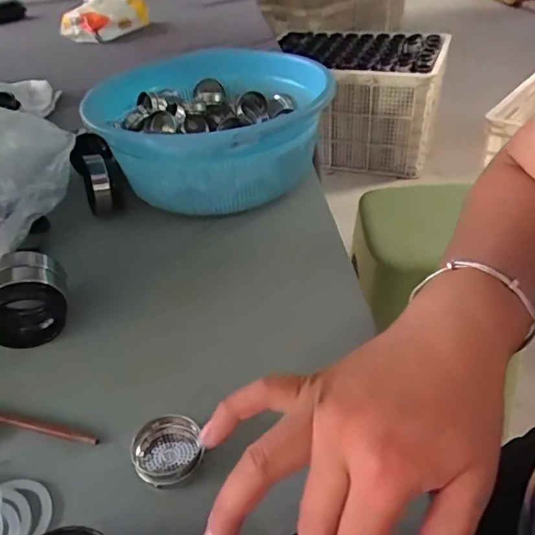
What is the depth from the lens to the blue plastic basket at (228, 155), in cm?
61.6
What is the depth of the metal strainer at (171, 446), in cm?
33.2
